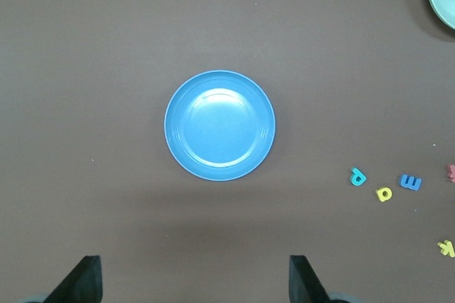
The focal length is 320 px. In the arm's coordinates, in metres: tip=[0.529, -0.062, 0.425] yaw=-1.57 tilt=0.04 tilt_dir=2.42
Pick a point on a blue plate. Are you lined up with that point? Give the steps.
Blue plate: at (220, 125)
Where the gripper would land: (217, 149)
Gap right in the picture ≈ 0.006 m
Gap up in the picture ≈ 0.043 m
Picture right, in the arm's axes = (cos(yaw), sin(yaw)) = (cos(-1.57), sin(-1.57)) = (0.001, -1.000)
Picture up, in the arm's axes = (-sin(yaw), cos(yaw)) = (1.000, 0.001)
Move = gap right * picture right + gap up * picture up = 0.006 * (0.001, -1.000) + 0.043 * (1.000, 0.001) = (0.043, -0.006) m
New position = tip + move = (0.529, -0.062) + (0.043, -0.006) = (0.572, -0.068) m
Distance to move = sqrt(0.043^2 + (-0.006)^2) = 0.043 m
Lined up (within 0.02 m)? 0.043 >= 0.02, so no
